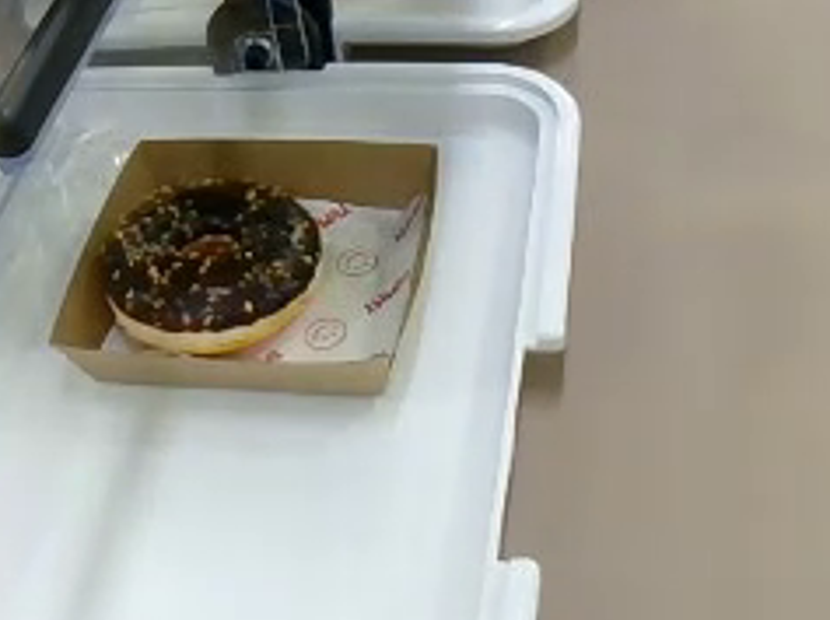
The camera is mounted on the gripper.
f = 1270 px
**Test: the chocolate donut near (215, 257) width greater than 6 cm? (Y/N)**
Y

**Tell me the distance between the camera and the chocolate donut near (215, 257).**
approx. 52.6 cm

